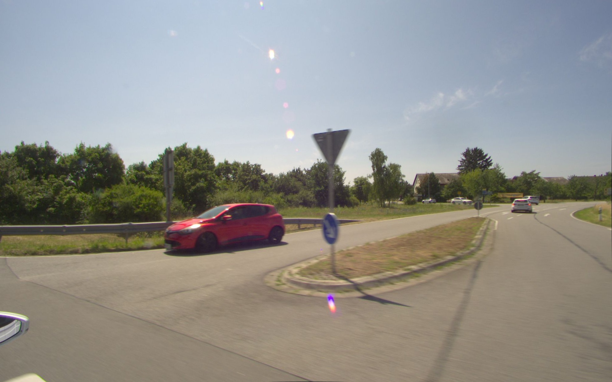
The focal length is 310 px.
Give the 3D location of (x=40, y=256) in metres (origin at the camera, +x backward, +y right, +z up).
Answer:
(-9.14, -7.76, -1.67)

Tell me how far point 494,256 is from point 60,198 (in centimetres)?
3363

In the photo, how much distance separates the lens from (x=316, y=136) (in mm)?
6342

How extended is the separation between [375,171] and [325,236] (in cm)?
4900

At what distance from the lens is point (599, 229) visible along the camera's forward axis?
1723cm

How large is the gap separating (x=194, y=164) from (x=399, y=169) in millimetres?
34267

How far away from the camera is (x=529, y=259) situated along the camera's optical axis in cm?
827

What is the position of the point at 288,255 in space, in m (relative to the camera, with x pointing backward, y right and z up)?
(-8.73, -0.49, -1.56)

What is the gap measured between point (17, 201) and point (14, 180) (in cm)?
272

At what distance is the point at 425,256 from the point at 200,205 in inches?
1331

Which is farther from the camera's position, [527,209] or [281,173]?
[281,173]

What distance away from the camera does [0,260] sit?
8505 millimetres

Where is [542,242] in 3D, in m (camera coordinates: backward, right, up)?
(-11.73, 8.85, -1.63)

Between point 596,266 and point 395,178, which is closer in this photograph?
point 596,266

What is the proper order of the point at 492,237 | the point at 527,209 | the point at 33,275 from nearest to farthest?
1. the point at 33,275
2. the point at 492,237
3. the point at 527,209

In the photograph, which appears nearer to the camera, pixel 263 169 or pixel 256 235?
pixel 256 235

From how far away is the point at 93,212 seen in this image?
1136 inches

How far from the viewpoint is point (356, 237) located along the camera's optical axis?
13028 millimetres

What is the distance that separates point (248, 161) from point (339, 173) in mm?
17470

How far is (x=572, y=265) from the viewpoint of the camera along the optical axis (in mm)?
7624

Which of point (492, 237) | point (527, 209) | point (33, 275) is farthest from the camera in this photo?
point (527, 209)

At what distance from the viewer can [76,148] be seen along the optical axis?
36415 millimetres

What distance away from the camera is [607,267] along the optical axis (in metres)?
7.39
